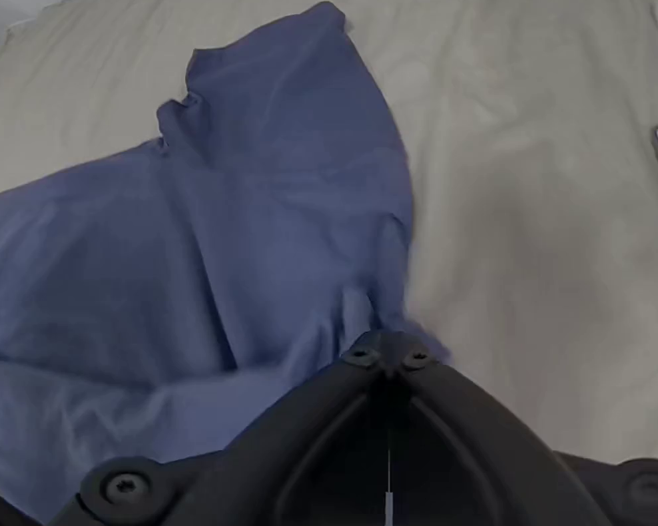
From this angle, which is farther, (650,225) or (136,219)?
(136,219)

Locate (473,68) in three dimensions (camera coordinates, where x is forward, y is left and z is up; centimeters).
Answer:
(25.7, -11.4, 15.2)

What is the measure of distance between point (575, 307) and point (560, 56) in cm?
20.8

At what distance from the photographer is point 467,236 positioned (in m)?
0.22

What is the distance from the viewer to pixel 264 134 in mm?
280

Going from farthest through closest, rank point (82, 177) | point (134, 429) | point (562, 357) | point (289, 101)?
1. point (82, 177)
2. point (289, 101)
3. point (134, 429)
4. point (562, 357)

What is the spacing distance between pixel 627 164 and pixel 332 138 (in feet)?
0.69

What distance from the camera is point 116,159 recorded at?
12.76 inches

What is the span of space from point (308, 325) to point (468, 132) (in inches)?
6.60

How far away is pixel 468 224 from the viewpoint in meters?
0.22

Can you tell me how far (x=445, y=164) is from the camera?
0.778ft

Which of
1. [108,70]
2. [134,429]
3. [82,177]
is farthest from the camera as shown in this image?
[108,70]

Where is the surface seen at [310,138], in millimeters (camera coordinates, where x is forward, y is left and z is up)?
(266, 15, 89)

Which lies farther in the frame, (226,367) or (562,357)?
(226,367)

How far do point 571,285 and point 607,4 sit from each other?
29.5 centimetres

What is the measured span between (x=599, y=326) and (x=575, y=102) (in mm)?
167

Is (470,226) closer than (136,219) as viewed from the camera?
Yes

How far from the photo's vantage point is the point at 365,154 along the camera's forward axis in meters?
0.25

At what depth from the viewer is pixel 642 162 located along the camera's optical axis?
0.19 meters

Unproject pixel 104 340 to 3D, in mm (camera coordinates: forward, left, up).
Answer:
(248, 162, -63)

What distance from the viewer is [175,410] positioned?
0.22 m

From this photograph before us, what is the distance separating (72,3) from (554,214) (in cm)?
119.7

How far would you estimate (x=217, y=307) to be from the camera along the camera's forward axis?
0.24 m
